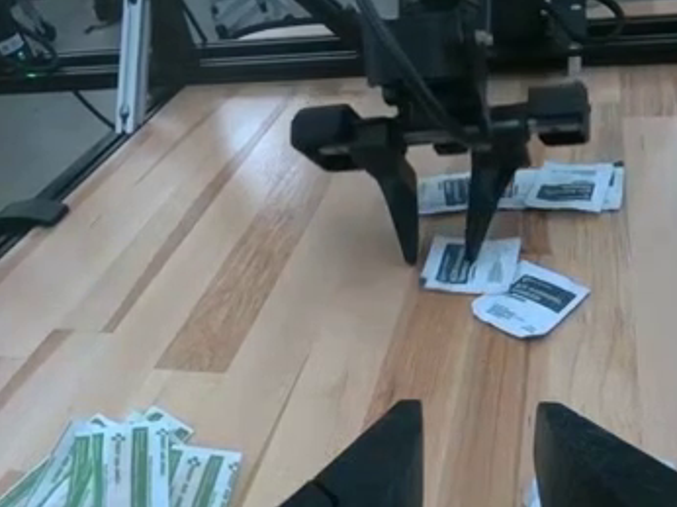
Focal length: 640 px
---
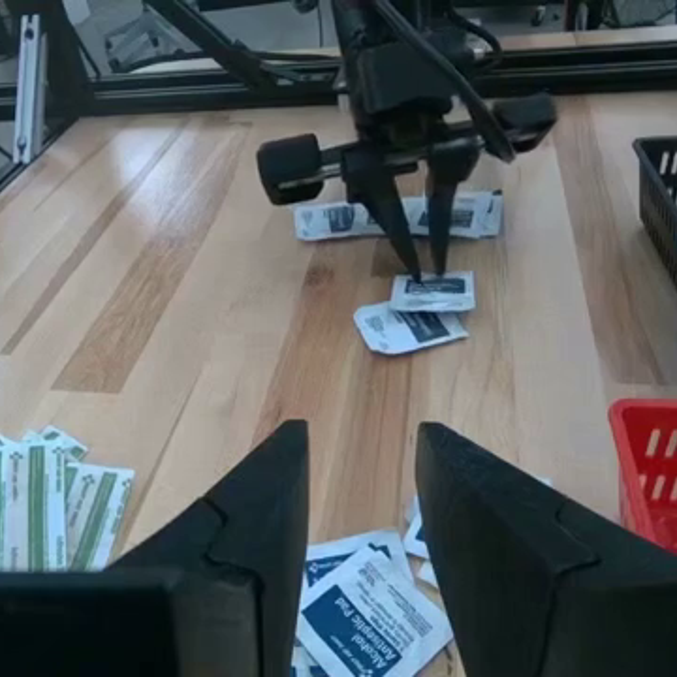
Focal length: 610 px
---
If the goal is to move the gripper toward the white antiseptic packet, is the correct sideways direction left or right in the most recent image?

right

